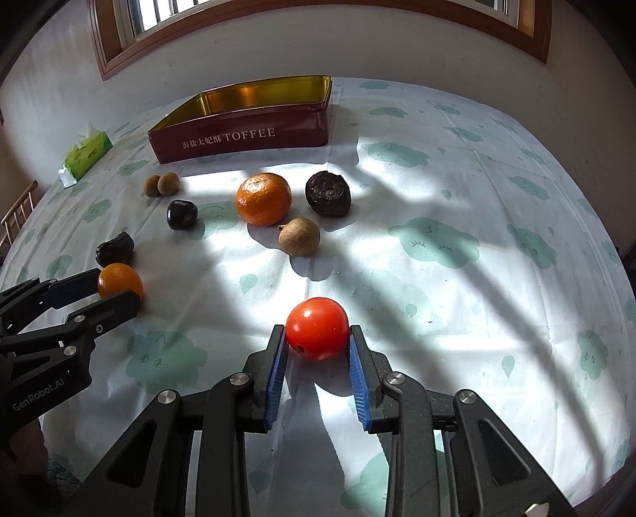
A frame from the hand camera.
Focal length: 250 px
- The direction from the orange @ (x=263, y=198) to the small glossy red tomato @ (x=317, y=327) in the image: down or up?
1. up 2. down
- 2
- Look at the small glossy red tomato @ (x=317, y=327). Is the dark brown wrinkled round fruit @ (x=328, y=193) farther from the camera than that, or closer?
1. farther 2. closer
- 1
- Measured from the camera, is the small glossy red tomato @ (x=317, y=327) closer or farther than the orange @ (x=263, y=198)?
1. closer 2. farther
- 1
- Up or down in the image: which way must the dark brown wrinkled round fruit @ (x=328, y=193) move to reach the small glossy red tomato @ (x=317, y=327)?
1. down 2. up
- 1
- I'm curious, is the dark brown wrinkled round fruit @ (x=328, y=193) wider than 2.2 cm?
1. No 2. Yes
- 2
